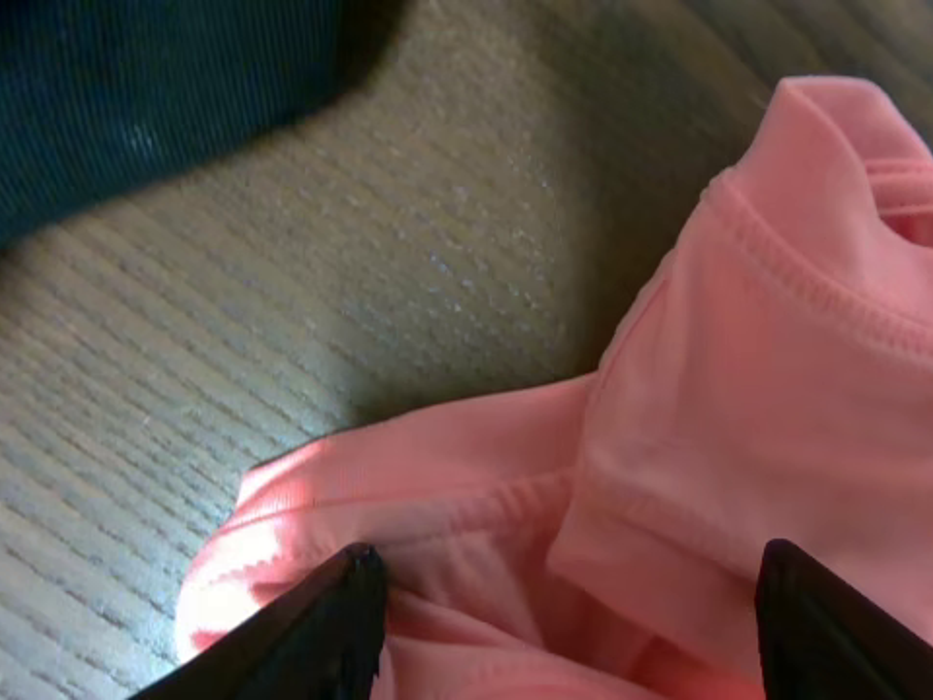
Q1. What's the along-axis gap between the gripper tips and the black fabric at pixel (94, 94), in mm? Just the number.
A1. 15

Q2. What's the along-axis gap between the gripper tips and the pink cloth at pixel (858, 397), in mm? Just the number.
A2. 13

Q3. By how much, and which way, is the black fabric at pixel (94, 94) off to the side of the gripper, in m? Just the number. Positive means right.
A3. -0.058

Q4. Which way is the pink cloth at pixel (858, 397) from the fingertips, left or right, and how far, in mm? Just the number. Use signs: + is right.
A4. 47

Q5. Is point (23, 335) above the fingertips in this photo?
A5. yes

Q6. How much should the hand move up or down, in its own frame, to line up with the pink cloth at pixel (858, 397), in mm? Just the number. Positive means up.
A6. 23

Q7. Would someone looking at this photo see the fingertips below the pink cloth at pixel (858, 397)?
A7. yes

